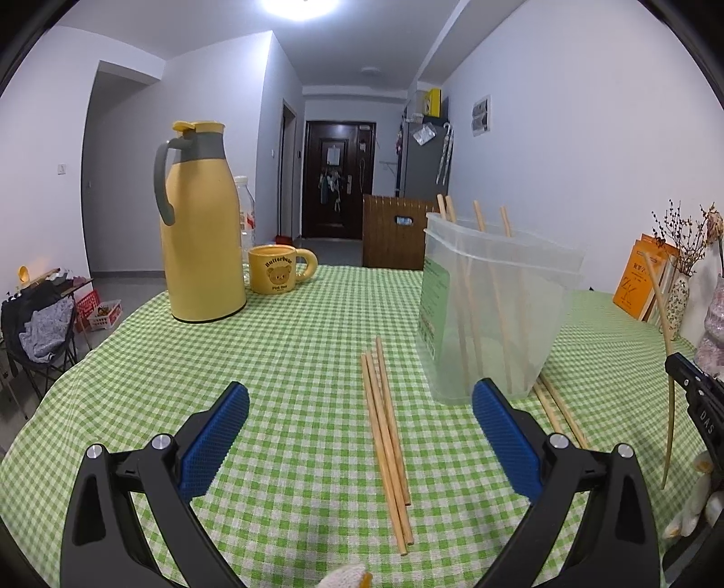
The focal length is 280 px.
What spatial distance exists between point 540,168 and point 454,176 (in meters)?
1.520

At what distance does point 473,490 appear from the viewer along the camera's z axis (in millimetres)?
174

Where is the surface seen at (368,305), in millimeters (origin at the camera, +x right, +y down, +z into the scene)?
(16, -1, 498)

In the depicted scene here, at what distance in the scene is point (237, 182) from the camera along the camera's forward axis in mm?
514

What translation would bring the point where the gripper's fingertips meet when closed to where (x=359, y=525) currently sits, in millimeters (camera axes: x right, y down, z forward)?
(0, 118, 18)

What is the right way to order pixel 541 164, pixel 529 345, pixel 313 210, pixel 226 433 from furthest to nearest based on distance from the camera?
1. pixel 313 210
2. pixel 541 164
3. pixel 529 345
4. pixel 226 433

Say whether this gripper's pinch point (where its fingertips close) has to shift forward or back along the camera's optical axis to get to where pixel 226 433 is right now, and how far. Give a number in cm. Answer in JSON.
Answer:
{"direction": "back", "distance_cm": 4.4}

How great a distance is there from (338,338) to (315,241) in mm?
4443

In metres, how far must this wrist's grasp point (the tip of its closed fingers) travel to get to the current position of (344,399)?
0.157

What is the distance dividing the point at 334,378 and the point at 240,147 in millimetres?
2699

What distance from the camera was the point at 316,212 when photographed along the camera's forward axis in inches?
180.81

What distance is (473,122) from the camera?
198.3 centimetres

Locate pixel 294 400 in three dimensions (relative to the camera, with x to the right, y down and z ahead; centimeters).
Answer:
(-6.5, 9.7, 26.6)

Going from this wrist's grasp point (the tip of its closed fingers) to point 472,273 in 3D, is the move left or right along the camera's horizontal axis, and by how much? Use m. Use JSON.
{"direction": "right", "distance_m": 0.091}

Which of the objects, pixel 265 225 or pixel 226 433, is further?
pixel 265 225

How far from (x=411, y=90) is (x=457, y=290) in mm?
4443

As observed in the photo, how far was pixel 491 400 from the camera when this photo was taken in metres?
0.097

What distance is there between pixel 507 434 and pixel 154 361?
1.254 ft

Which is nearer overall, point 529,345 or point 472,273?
point 472,273

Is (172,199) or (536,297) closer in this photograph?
(536,297)

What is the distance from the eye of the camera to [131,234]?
2437 mm

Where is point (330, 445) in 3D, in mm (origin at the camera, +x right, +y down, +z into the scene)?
(-25, 121, 218)

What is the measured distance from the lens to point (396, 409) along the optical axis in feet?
0.870

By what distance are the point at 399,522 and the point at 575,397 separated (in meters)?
0.280

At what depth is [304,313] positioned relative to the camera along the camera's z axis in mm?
452

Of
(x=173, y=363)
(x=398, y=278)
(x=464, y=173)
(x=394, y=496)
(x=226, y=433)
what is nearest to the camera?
(x=226, y=433)

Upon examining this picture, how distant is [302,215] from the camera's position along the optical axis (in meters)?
4.612
